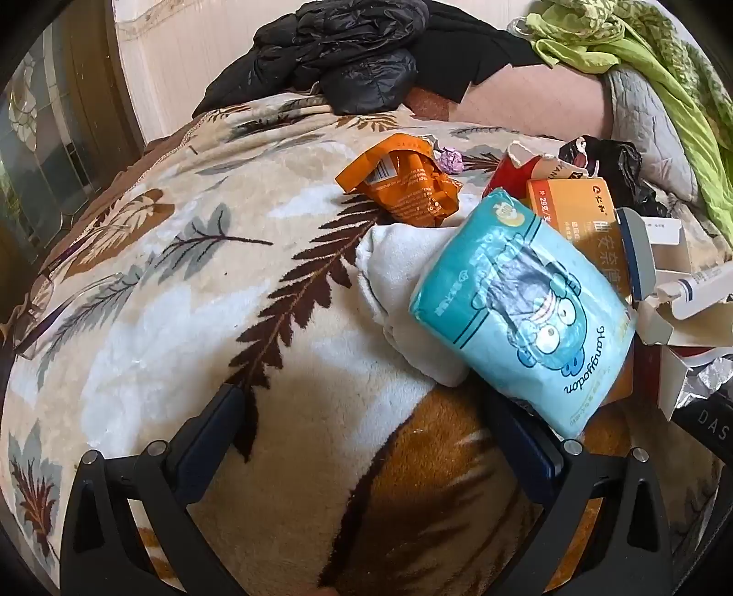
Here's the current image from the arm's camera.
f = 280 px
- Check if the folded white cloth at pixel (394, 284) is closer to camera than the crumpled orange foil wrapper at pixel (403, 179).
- Yes.
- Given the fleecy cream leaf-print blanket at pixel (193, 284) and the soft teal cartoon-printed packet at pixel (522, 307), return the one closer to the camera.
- The soft teal cartoon-printed packet.
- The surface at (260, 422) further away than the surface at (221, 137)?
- No.
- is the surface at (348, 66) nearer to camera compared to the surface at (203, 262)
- No.
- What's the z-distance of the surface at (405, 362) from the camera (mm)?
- Approx. 117mm.
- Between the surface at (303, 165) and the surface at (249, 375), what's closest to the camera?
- The surface at (249, 375).
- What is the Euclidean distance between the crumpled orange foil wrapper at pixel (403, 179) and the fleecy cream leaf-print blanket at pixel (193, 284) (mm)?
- Approx. 141mm.
